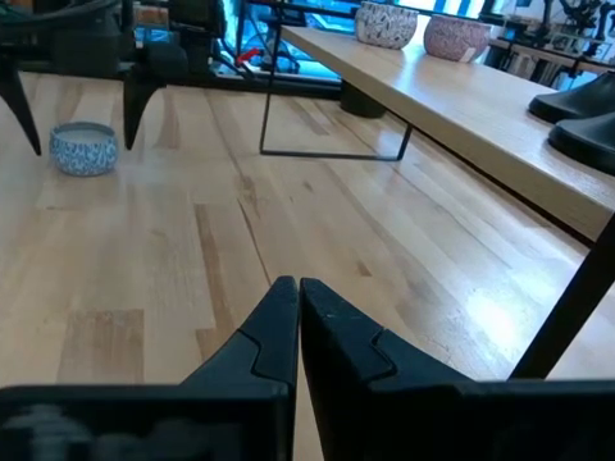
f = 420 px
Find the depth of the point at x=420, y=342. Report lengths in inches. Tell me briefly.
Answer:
Looks like 11.2 inches.
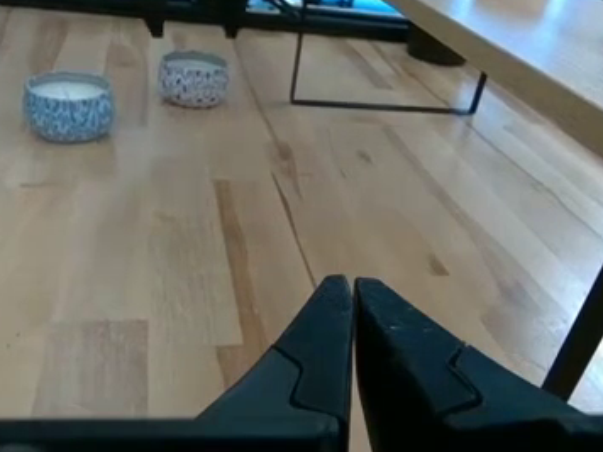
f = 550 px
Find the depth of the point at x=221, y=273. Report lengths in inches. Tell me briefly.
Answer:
Looks like 11.8 inches.
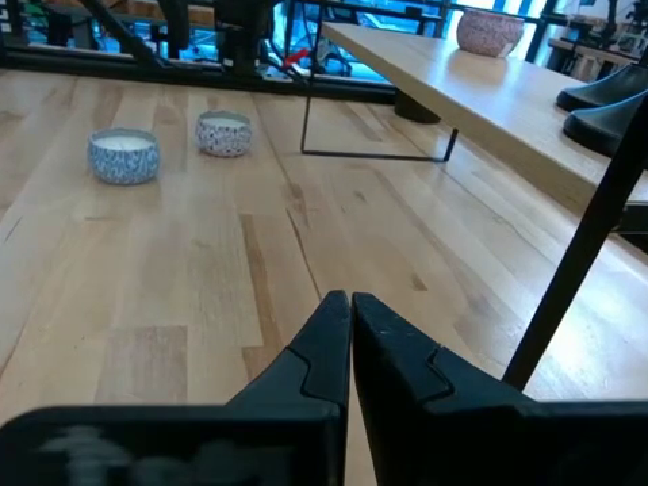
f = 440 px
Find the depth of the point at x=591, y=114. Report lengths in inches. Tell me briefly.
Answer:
Looks like 7.9 inches.
